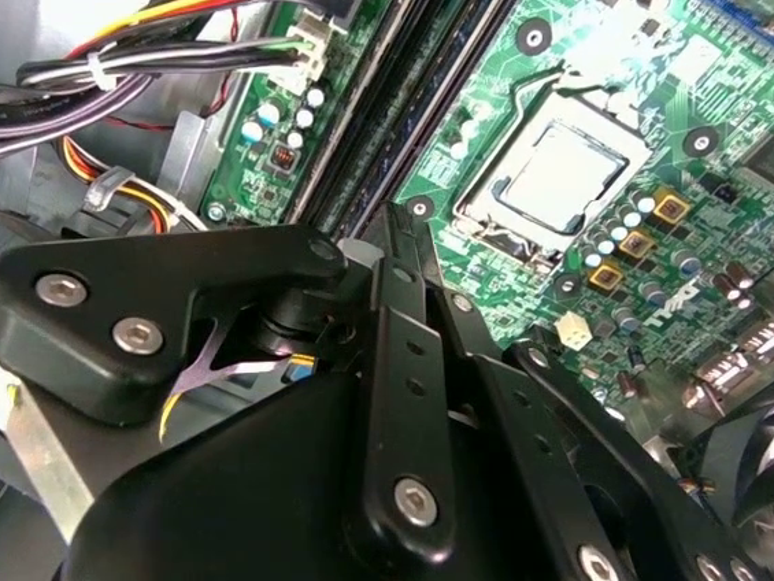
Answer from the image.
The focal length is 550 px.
| grip width for the processor socket at (551, 177) | 2.6 inches |
